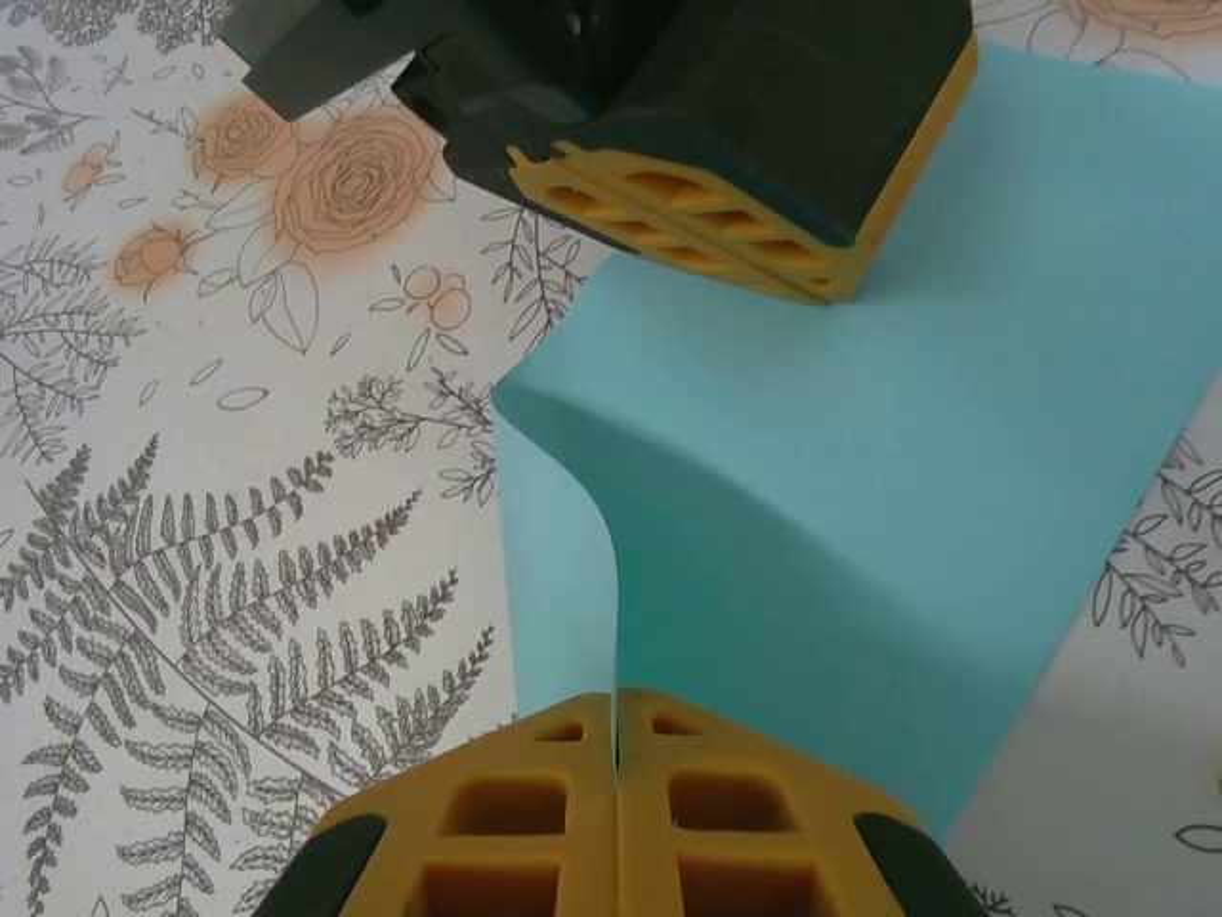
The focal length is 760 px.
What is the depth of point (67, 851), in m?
0.135
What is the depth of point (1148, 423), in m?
0.114
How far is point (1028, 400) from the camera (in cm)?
11.9
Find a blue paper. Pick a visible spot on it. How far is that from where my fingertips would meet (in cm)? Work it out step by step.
Where the fingertips would meet: pixel (617, 731), depth ≈ 9.4 cm
Blue paper: pixel (867, 501), depth ≈ 12.0 cm
Ahead = object depth − fingertip depth = 12.0 − 9.4 = 2.6 cm
Right of the fingertips ≈ 4.0 cm
Down from the fingertips ≈ -2.7 cm
Distance = √(ahead² + right² + down²) = √(2.6² + 4.0² + (-2.7)²) = 5.5 cm
